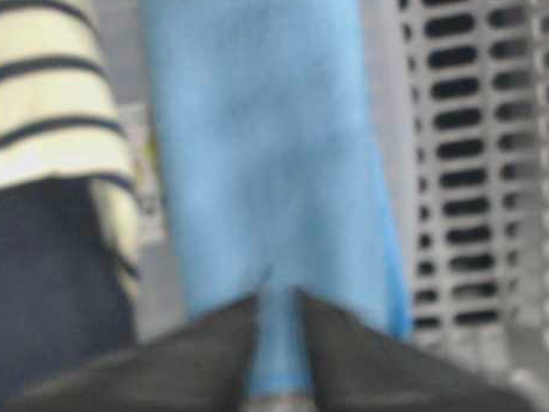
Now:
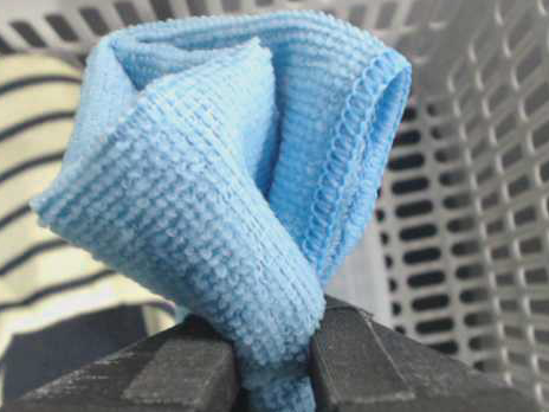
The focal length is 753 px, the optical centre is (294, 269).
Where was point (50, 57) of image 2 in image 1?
out of view
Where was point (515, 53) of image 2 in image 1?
out of view
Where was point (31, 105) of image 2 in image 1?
out of view
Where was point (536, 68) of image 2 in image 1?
out of view
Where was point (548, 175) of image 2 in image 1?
out of view
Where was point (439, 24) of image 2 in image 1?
out of view
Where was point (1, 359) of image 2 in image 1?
out of view
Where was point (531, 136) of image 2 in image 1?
out of view
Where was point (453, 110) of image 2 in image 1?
out of view
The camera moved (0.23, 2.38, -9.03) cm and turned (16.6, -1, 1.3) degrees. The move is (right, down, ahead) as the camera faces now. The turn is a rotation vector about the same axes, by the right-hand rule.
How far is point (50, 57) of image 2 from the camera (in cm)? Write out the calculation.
Match in image 1: out of view, so can't triangulate
Depth ≈ 35.7 cm
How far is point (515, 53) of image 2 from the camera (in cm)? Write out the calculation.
Match in image 1: out of view, so can't triangulate
Depth ≈ 32.5 cm
